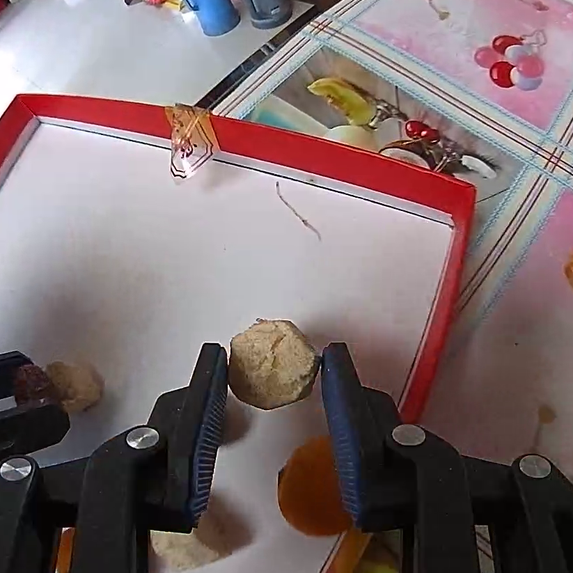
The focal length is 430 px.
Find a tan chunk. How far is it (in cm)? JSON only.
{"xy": [273, 362], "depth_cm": 11.7}
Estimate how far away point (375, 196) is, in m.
0.17
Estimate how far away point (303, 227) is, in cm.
17.4
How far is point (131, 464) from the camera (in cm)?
7.0
